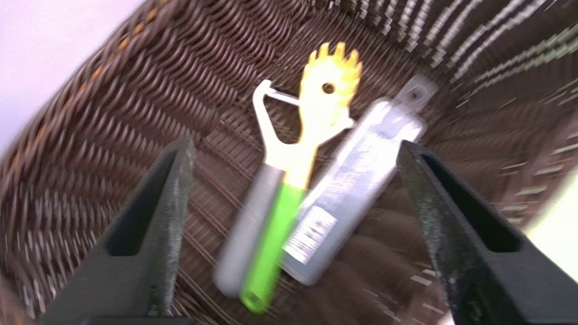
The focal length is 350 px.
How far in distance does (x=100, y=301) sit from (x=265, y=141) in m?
0.177

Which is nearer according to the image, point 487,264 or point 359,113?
point 487,264

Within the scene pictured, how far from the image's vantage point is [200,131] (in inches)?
9.70

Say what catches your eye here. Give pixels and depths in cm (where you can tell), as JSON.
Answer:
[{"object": "clear packet", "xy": [349, 182]}, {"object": "pasta fork", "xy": [301, 143], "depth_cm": 22.8}, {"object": "peeler", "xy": [258, 182], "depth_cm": 22.6}]

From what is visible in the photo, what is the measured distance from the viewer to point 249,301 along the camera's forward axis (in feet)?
0.681

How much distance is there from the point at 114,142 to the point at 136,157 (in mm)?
23

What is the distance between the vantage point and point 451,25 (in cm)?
21.3

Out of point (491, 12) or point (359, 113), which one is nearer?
point (491, 12)

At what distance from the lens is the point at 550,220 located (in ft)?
0.766

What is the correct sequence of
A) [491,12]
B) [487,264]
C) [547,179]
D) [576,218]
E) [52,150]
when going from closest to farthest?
[487,264], [547,179], [52,150], [491,12], [576,218]

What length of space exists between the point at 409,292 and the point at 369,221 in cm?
7.3

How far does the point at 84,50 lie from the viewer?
16.5 centimetres

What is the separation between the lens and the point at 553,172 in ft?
0.476

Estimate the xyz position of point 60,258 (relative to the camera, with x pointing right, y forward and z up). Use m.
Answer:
(-0.128, 0.185, -0.053)

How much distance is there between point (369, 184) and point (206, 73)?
12.4 centimetres

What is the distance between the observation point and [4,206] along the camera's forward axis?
0.163 metres

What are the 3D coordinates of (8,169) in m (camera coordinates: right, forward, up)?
(-0.137, 0.160, -0.003)

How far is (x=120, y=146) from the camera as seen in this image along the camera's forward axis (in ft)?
0.654
